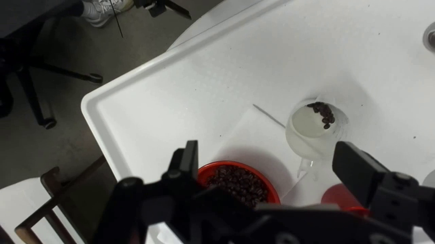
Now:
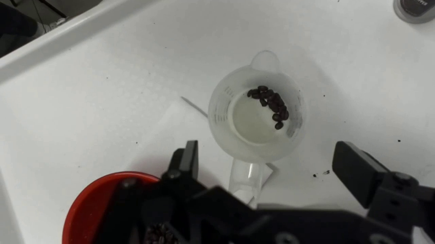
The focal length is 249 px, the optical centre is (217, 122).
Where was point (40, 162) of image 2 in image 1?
[150, 148]
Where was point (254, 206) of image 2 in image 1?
[306, 179]
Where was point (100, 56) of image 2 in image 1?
[190, 73]
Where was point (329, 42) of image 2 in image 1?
[368, 65]
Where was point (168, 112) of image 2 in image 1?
[243, 115]
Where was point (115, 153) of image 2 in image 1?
[204, 143]
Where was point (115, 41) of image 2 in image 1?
[200, 62]
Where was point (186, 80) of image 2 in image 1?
[256, 92]
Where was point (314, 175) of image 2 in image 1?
hidden
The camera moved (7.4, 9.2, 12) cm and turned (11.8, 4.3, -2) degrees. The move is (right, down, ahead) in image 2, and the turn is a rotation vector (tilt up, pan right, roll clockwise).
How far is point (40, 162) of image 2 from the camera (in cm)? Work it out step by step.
In image 1: (150, 148)
Lens distortion: small
Corrected for the turn = (150, 148) rotated by (-11.8, -4.3, 2) degrees = (124, 200)
Disparity in x = 124 - 40 = 84 px
Pixels from centre = 124 - 217 = -93 px
Depth = (focal length * move right - pixels from centre * move ahead) / disparity = (249 * 7.4 - (-93) * 12) / 84 = (1842.6 - (-1116)) / 84 = 2958.6 / 84 = 35.2 cm
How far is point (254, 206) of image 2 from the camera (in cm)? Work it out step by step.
In image 1: (306, 179)
Lens distortion: small
Corrected for the turn = (306, 179) rotated by (-11.8, -4.3, 2) degrees = (288, 237)
Disparity in x = 288 - 254 = 34 px
Pixels from centre = 288 - 217 = 71 px
Depth = (focal length * move right - pixels from centre * move ahead) / disparity = (249 * 7.4 - 71 * 12) / 34 = (1842.6 - 852) / 34 = 990.6 / 34 = 29.1 cm
